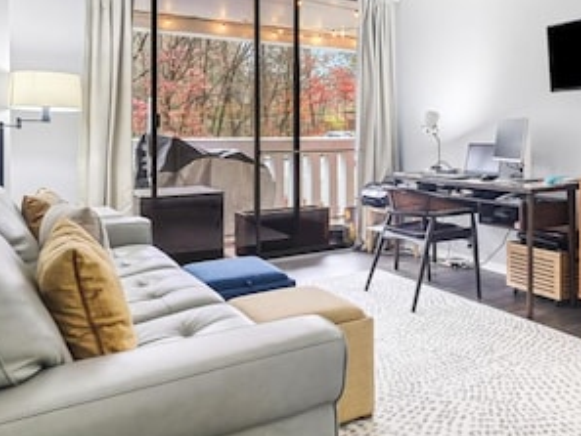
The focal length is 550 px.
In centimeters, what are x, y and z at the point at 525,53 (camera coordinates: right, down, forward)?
(174, -121, 374)

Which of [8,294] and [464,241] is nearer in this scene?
[8,294]

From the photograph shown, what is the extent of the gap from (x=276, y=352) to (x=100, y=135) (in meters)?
3.16

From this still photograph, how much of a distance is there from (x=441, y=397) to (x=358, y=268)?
2.14 meters

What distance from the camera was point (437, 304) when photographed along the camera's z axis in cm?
344

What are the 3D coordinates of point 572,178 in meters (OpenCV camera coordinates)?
(1.85, -0.25, 3.36)

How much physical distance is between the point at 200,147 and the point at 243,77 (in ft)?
2.24

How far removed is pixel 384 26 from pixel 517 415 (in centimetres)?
384

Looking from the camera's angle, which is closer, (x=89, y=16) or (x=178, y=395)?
(x=178, y=395)

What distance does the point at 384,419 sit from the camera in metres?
2.16

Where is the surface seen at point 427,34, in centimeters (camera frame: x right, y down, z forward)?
(124, -166, 468)

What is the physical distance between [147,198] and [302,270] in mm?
1265

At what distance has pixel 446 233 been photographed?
346 cm

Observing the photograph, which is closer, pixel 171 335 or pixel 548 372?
pixel 171 335

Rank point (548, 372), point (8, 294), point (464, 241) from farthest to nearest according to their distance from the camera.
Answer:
point (464, 241) > point (548, 372) > point (8, 294)

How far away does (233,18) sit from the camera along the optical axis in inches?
179

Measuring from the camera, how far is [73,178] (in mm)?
4136

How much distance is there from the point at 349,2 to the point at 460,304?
303 cm

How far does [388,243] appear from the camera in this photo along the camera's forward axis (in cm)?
508

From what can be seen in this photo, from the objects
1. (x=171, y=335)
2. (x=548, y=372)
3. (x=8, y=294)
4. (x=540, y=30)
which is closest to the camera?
(x=8, y=294)

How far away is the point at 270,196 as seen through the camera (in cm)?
491

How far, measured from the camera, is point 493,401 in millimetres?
2216

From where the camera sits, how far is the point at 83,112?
13.3 ft
